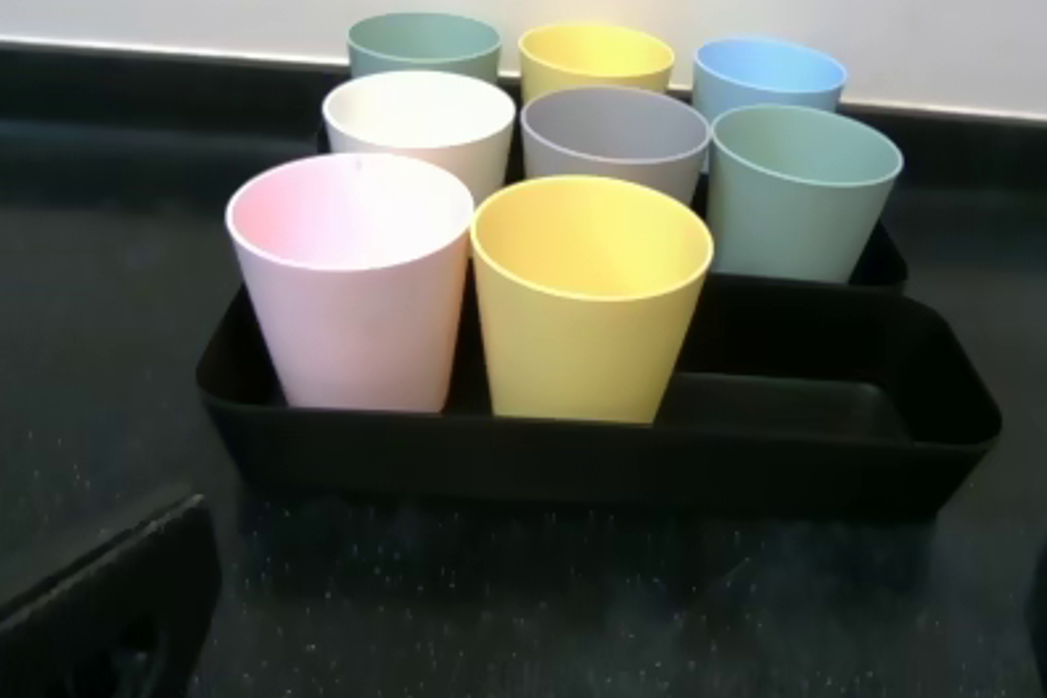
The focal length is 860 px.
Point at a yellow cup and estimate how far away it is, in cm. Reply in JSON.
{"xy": [593, 249], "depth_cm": 29.8}
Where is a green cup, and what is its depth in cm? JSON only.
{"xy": [400, 40], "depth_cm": 42.9}
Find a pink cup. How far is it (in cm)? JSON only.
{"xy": [347, 223], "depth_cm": 30.3}
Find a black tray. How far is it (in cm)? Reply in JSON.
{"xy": [876, 384], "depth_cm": 34.8}
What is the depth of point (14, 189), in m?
0.434
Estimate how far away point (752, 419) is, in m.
0.331
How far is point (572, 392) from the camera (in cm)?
26.2
